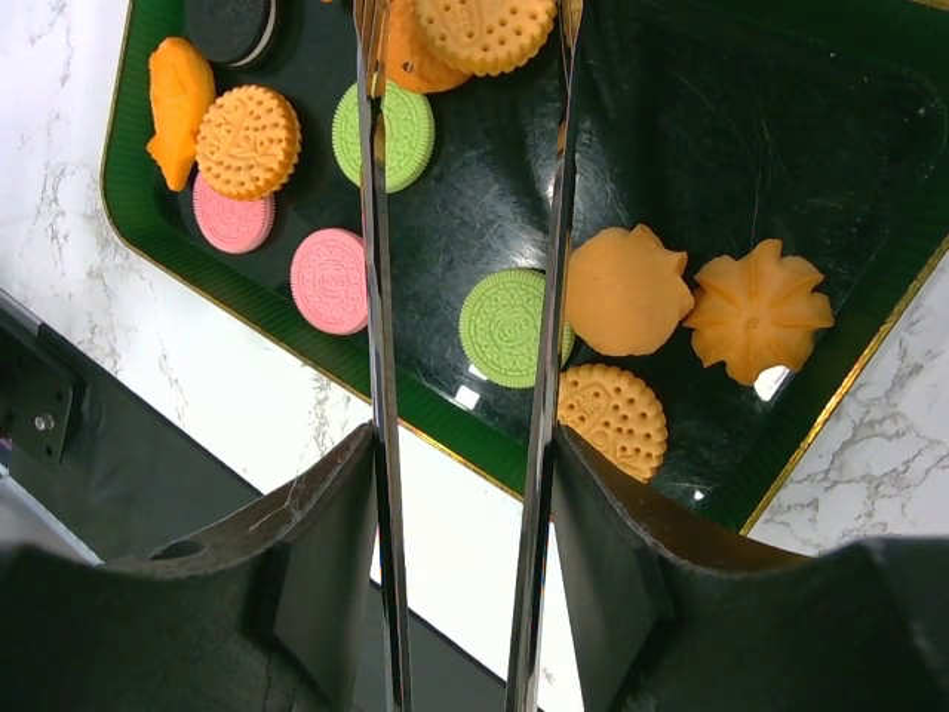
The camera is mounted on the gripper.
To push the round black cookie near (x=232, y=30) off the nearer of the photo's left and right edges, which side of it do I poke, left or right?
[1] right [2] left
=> [1]
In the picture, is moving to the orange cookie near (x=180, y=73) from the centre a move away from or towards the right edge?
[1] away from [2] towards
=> [1]
